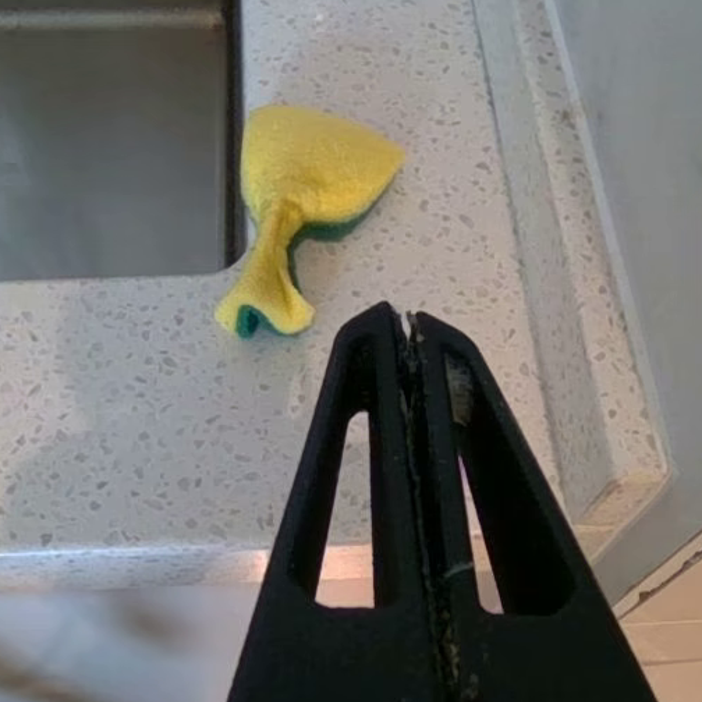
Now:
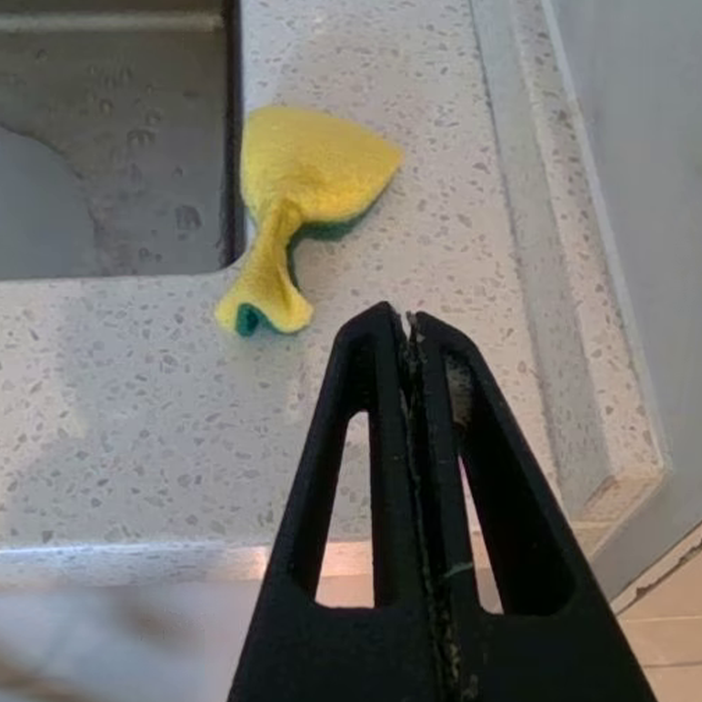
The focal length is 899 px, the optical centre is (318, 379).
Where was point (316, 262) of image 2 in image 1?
[317, 263]
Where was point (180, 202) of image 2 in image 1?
[179, 201]
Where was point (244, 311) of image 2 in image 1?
[245, 312]
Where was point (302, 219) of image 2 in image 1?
[303, 219]
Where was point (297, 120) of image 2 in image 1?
[297, 119]
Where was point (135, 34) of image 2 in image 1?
[135, 31]
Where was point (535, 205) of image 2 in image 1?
[537, 205]
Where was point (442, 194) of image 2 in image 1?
[443, 194]
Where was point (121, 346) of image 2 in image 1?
[121, 347]
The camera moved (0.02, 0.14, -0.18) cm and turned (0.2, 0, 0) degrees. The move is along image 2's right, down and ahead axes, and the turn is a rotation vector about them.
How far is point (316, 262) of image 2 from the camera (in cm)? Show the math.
In image 1: (317, 263)
Lens distortion: small
Without the rotation = (317, 263) rotated by (-0.2, 0, 0) degrees = (317, 266)
Disparity in y = 266 − 262 = 4 px, too small to triangulate
Depth ≈ 29.9 cm
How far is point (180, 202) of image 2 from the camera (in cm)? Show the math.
In image 1: (179, 201)
Lens distortion: small
Without the rotation = (179, 201) rotated by (-0.2, 0, 0) degrees = (179, 204)
Disparity in y = 204 − 202 = 2 px, too small to triangulate
Depth ≈ 59.5 cm
